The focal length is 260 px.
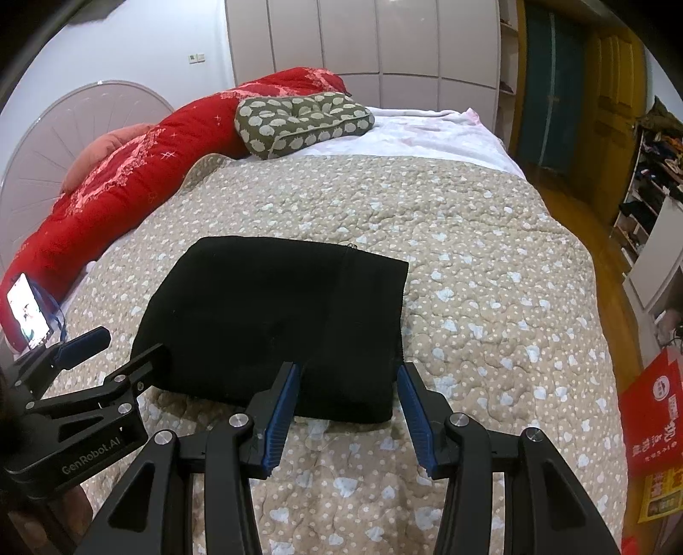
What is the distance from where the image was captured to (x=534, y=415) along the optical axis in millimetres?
151

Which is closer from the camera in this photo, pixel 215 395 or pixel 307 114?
pixel 215 395

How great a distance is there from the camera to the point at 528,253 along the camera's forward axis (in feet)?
0.894

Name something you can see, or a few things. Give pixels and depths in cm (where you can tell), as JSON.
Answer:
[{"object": "pants", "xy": [278, 316], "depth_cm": 18.6}, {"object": "lit phone", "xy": [28, 312]}, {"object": "red bag", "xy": [653, 419]}]

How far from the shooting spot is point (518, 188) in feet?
1.325

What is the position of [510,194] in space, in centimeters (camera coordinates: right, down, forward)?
(27.7, -17.8, 34.5)

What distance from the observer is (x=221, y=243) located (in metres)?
0.228

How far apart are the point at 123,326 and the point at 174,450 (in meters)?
0.288

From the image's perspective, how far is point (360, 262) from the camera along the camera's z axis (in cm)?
20.7

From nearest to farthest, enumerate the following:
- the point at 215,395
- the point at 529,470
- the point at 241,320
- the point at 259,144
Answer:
the point at 529,470 → the point at 215,395 → the point at 241,320 → the point at 259,144

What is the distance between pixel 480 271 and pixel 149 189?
648 millimetres

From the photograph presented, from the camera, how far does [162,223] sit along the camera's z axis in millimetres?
419

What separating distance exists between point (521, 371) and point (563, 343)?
6.7 cm

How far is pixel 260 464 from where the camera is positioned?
2.43 inches

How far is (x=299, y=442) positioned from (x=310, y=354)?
0.065 m

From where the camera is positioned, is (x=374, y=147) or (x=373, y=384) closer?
(x=373, y=384)

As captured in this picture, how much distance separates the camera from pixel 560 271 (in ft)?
0.813

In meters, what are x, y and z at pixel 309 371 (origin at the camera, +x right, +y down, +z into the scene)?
(-0.021, 0.043, 0.162)
